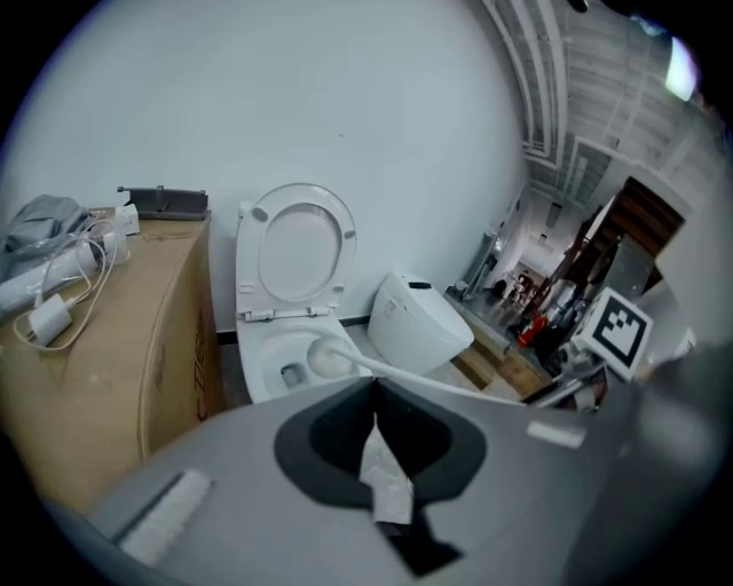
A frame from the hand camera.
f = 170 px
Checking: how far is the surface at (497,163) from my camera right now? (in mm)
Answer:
1297 mm
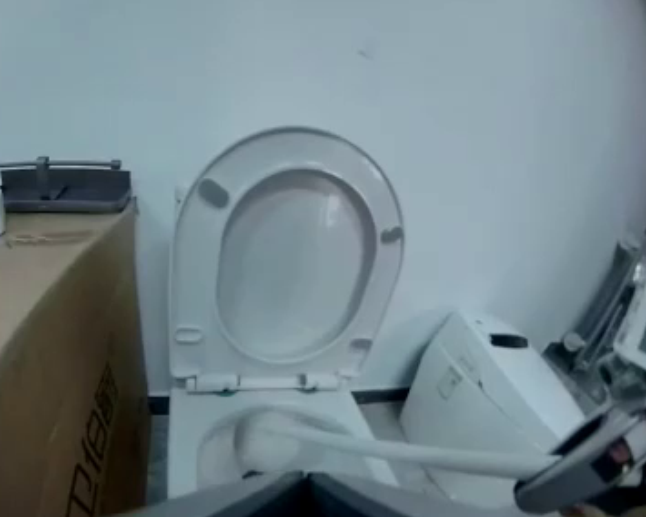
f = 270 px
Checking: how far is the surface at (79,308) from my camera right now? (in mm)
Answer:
248 mm
